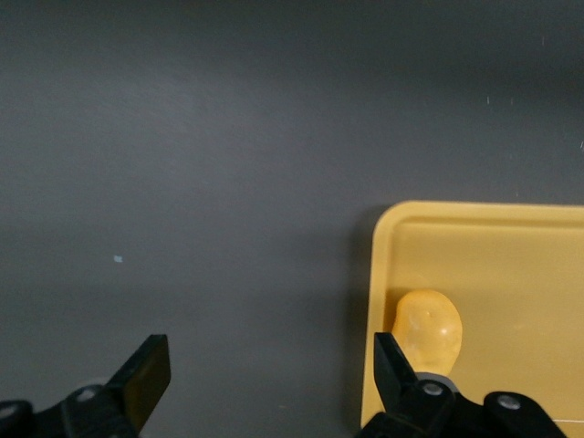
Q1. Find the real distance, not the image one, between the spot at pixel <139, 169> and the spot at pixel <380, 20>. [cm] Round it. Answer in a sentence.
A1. The distance separating the spot at pixel <139, 169> and the spot at pixel <380, 20> is roughly 28 cm.

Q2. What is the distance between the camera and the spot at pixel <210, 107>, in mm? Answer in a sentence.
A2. From the viewpoint of this photo, the spot at pixel <210, 107> is 344 mm away.

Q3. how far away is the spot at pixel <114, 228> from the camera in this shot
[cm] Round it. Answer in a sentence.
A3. The spot at pixel <114, 228> lies at roughly 36 cm from the camera.

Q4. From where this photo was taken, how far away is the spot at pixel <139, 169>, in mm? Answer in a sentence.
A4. The spot at pixel <139, 169> appears at a camera distance of 352 mm.

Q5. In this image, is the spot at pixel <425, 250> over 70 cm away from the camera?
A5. no

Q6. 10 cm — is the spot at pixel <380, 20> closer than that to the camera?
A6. no

